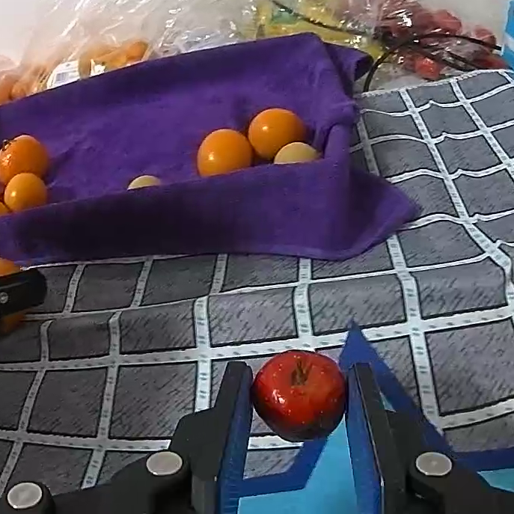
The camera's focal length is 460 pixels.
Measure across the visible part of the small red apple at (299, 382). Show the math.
Real size ≈ 2.3 cm
Edges: (299, 350), (299, 441)
Apparent size = 441 - 350 = 91 px
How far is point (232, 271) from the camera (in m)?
0.224
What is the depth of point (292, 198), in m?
0.217
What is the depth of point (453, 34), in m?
0.349
